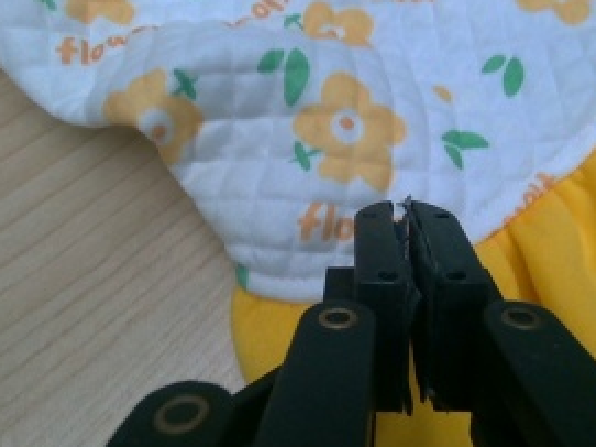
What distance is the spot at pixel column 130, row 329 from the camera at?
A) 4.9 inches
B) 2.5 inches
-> A)
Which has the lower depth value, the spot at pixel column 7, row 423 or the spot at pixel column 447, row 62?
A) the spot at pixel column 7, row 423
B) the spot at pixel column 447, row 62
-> A)
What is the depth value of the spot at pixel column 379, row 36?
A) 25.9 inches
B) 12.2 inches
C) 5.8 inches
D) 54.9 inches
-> C)
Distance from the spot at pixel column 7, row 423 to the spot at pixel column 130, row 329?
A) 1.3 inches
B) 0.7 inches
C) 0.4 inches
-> A)
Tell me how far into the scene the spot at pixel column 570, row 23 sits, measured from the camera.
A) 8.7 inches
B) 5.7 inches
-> B)
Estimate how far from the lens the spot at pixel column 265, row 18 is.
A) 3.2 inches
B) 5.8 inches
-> B)
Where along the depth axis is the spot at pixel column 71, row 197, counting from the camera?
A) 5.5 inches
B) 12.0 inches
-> A)
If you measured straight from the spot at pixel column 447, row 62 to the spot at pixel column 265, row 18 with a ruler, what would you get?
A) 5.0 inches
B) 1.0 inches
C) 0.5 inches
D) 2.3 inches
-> D)
